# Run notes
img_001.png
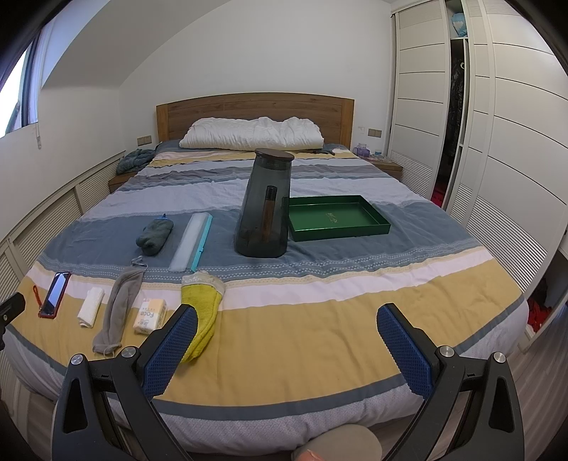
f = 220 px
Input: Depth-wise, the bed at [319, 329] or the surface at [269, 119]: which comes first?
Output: bed at [319, 329]
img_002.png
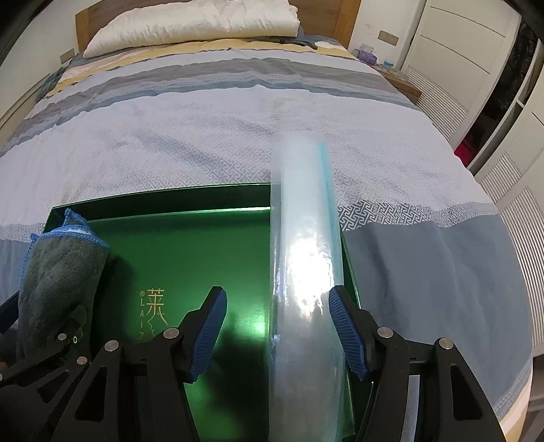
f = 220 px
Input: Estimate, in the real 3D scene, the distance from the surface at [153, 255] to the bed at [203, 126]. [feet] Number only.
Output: 0.7
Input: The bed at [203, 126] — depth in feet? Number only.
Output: 1.0
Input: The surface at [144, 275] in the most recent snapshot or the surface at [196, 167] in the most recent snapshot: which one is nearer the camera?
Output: surface at [144, 275] in the most recent snapshot
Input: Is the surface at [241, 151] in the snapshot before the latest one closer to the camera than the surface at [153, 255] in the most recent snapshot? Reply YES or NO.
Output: NO
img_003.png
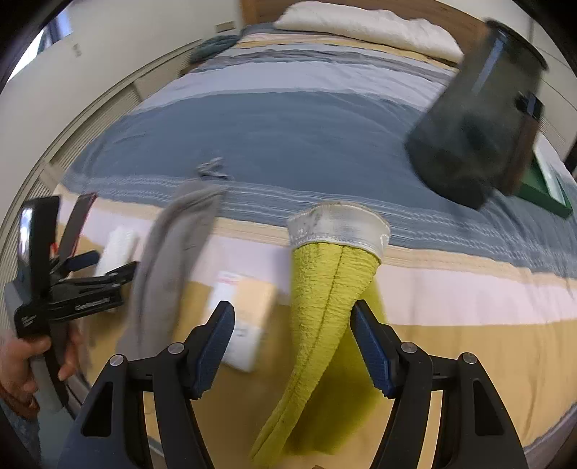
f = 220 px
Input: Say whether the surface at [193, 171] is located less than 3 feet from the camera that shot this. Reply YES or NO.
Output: YES
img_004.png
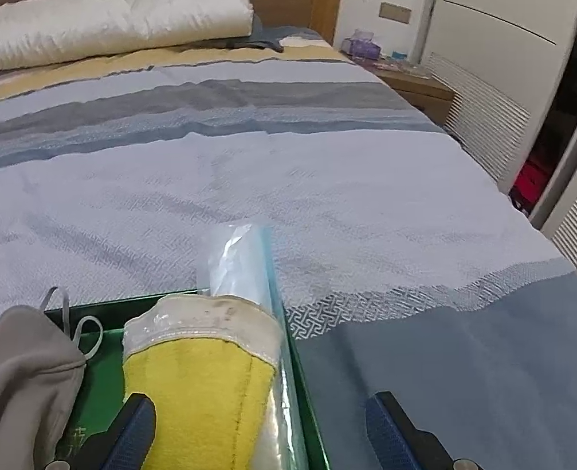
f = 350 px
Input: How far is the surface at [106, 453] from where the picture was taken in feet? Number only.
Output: 0.2
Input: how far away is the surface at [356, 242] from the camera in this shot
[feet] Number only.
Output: 1.1
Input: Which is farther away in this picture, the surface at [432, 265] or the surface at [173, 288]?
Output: surface at [432, 265]
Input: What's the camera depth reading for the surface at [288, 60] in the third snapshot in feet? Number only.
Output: 2.2
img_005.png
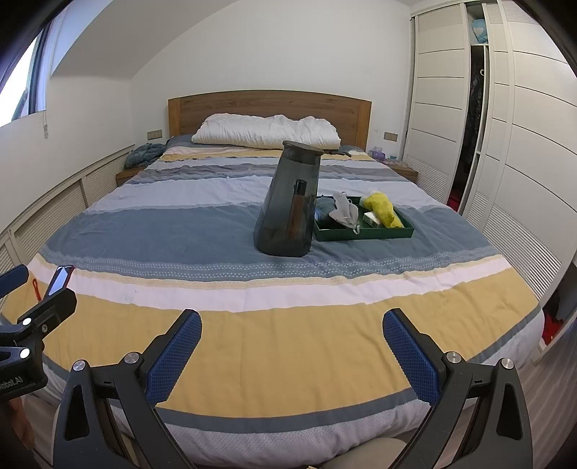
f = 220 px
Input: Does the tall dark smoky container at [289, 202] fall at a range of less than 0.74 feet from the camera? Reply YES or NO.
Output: NO
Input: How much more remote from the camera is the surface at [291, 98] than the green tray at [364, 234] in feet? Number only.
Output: 3.3
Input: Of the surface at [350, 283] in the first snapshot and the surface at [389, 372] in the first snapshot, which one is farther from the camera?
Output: surface at [350, 283] in the first snapshot
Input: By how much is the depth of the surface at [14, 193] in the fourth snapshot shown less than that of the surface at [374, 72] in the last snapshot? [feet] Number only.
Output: 3.8
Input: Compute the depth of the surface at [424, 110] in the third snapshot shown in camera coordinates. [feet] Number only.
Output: 1.4
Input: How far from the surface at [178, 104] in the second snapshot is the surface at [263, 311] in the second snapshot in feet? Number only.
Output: 1.3
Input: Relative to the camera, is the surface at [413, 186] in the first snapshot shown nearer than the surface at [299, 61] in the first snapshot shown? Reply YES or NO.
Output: NO
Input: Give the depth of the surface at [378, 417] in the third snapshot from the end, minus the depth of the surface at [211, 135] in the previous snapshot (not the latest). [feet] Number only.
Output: -1.0
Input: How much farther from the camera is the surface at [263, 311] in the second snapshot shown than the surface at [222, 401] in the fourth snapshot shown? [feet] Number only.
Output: 0.1
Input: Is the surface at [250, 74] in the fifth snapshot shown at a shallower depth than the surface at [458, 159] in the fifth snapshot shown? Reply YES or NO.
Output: NO
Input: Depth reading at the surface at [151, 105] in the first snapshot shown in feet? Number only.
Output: 4.8
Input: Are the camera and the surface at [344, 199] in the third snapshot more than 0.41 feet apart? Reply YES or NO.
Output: YES
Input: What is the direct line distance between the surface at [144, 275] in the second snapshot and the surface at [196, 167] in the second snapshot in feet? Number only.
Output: 0.5
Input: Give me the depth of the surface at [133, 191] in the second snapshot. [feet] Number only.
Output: 0.8
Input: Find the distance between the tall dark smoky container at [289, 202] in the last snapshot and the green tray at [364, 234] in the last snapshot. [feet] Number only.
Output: 0.8
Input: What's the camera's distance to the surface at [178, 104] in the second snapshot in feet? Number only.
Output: 1.2
